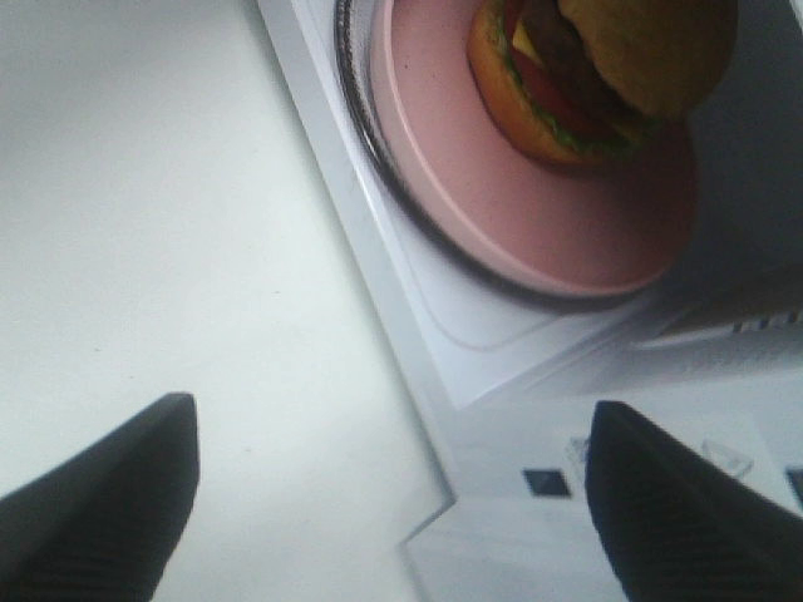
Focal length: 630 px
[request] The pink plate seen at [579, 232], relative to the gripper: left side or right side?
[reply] Pretty sure it's right.
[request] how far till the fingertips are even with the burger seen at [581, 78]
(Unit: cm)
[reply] That'd be 18.4 cm.
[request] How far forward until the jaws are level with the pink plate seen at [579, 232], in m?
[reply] Still 0.198 m.
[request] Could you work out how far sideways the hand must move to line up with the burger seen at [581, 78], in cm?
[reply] That's 8.2 cm to the right.
